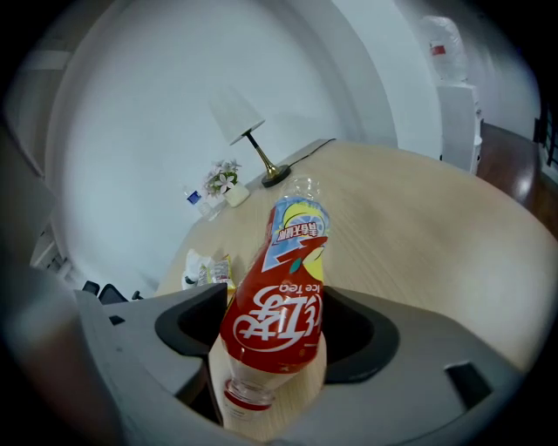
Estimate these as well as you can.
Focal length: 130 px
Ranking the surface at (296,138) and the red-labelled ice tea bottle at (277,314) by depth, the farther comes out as the surface at (296,138).
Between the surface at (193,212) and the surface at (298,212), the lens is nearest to the surface at (298,212).
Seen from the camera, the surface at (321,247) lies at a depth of 0.089 metres.
